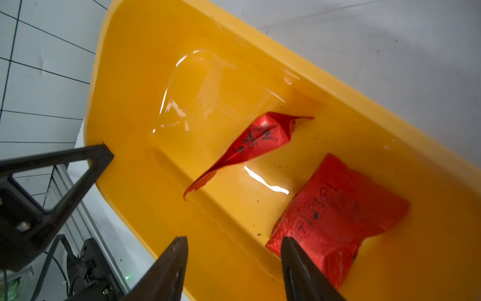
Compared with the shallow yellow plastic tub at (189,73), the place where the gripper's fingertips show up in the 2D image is lower.
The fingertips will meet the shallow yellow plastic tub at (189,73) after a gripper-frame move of 4.9 centimeters left, 7.6 centimeters up and 12.4 centimeters forward.
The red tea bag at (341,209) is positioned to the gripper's right.
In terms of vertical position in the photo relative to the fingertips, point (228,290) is further down.
